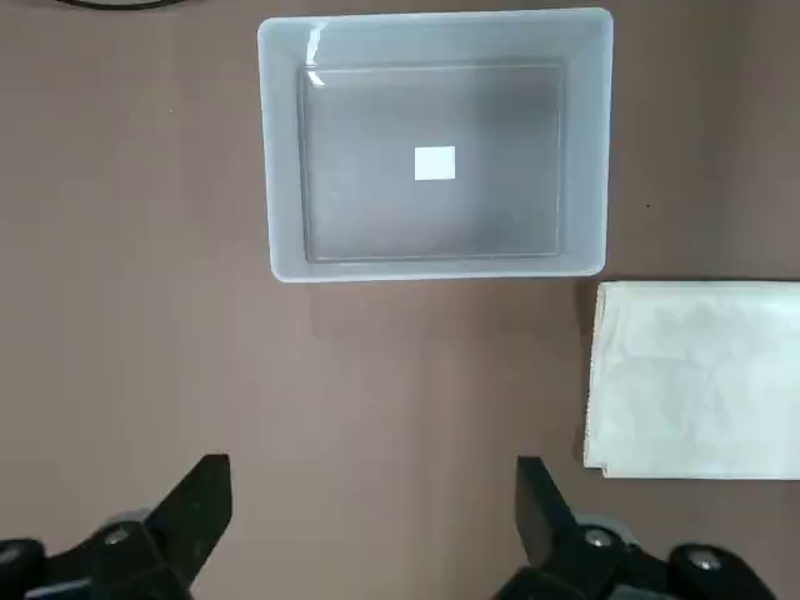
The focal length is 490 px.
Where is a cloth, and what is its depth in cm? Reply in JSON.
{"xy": [695, 375], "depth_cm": 56.8}
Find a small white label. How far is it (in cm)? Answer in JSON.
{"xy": [434, 163], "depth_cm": 55.3}
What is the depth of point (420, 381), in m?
0.588
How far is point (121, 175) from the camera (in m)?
0.558
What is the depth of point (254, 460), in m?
0.606
